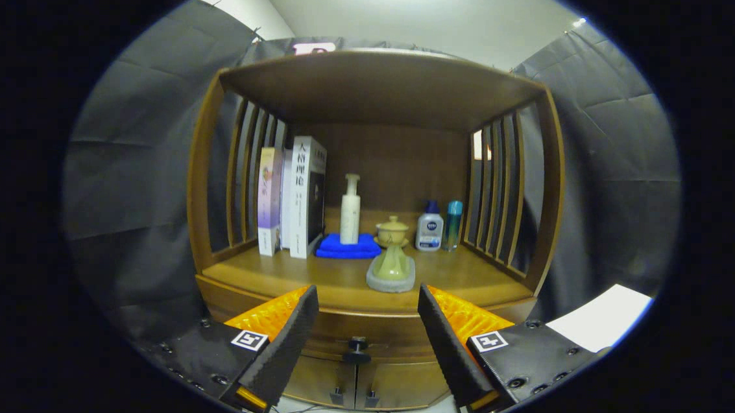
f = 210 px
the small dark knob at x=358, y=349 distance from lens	22 cm
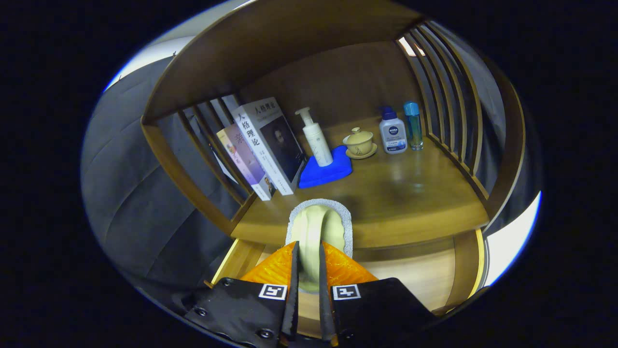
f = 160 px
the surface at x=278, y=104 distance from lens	43 cm
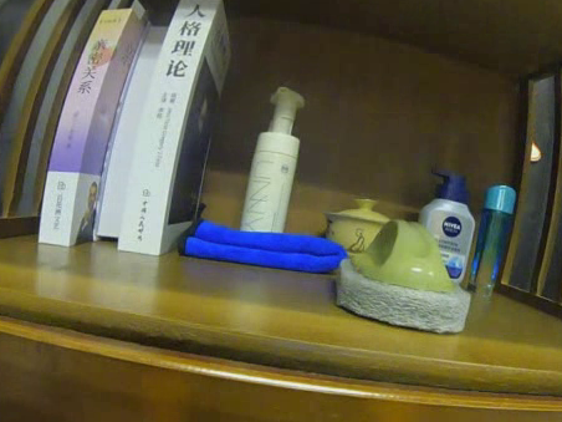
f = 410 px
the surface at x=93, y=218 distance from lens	32 cm
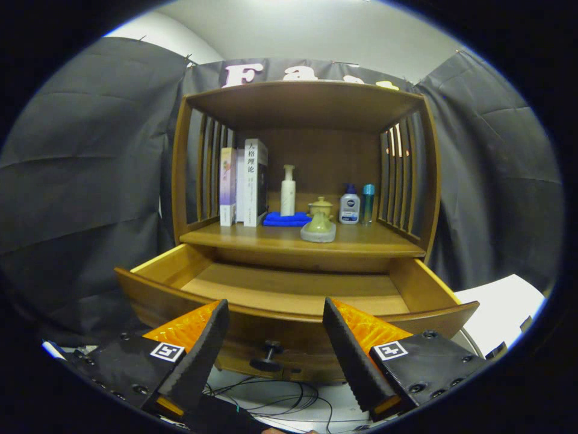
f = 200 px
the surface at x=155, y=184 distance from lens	83 cm
